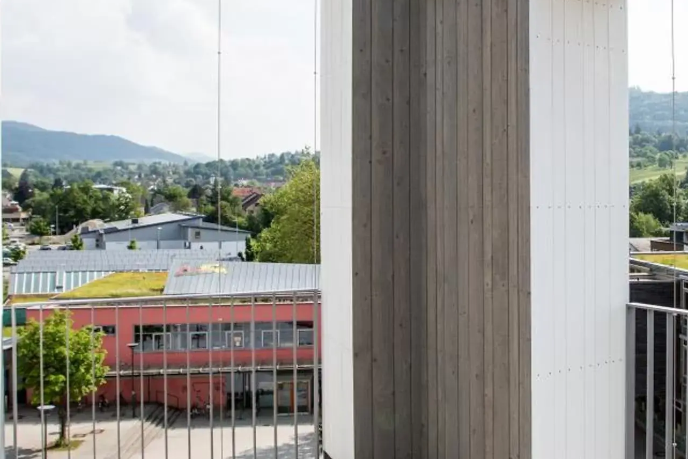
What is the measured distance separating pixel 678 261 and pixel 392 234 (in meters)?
1.23

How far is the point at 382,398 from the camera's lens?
3.52 meters

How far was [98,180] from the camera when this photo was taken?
362 cm

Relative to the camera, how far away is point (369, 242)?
11.5 feet

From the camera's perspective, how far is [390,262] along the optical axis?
3.54 meters

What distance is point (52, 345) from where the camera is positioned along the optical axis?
3740 millimetres

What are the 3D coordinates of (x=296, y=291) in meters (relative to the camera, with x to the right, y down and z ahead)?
(-0.20, 0.30, 3.99)

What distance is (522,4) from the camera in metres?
2.92

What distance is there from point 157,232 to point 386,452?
1.39 metres

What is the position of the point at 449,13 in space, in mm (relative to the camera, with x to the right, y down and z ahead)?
(451, -900, 3336)

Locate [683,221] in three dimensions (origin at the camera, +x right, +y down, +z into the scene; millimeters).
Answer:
(1311, -32, 2918)

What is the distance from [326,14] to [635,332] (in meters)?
1.93

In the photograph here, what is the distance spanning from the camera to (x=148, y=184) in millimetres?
3702

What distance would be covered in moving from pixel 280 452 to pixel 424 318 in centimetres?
102

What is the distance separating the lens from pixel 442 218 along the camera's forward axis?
3410 mm

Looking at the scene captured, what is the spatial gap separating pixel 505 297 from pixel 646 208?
2.24 feet

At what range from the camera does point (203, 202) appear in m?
3.75

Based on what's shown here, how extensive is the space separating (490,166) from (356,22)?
34.7 inches
